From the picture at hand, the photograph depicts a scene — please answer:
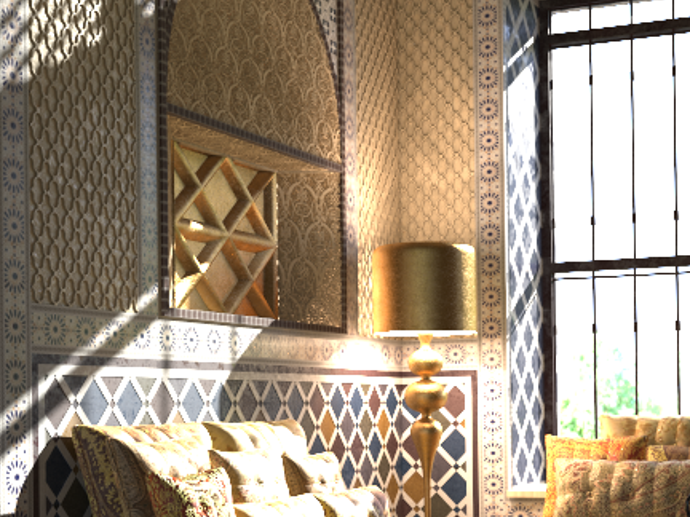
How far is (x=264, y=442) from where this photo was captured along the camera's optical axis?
27.1ft

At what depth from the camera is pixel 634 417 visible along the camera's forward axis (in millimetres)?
10055

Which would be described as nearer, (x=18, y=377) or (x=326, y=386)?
(x=18, y=377)

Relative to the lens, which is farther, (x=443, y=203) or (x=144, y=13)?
(x=443, y=203)

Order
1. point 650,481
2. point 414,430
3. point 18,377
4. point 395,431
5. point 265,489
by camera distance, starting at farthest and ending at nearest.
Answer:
point 395,431
point 414,430
point 650,481
point 265,489
point 18,377

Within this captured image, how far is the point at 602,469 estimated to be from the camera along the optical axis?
9.54 m

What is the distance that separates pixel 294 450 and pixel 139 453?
191 centimetres

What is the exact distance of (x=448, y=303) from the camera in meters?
9.77

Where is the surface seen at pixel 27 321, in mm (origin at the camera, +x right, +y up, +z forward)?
(-1511, -302, 6724)

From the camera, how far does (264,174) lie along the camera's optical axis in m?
9.65

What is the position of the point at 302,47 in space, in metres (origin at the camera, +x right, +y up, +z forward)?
(-0.29, 1.41, 9.66)

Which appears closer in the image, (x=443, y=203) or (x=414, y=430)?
(x=414, y=430)

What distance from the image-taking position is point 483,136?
10.9m

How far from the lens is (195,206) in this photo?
8.85 metres

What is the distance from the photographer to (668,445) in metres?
9.69

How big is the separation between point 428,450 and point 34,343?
12.9 feet

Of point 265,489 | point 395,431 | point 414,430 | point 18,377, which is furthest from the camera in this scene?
point 395,431

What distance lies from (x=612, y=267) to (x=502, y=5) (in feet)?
7.30

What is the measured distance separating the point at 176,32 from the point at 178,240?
1229mm

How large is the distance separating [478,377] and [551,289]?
123 cm

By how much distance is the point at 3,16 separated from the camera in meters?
6.74

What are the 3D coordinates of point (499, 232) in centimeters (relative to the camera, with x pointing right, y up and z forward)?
(116, 19, 1075)

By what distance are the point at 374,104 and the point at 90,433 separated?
4591 millimetres
